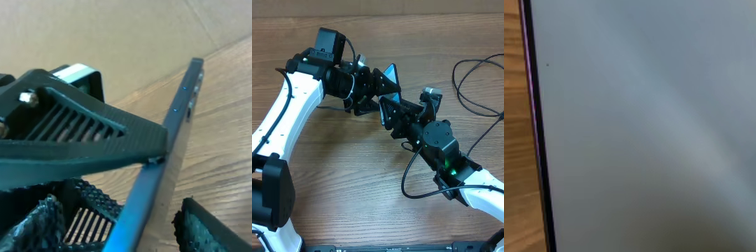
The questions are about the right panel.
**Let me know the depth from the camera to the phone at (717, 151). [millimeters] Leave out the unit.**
78

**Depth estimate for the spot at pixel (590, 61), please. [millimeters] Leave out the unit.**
77

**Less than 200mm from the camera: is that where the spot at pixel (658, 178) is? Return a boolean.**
True

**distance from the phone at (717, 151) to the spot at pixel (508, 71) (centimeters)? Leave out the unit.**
18.9

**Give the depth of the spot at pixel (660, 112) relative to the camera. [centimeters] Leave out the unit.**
7.8

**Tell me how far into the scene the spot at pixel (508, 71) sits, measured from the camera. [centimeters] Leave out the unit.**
24.4

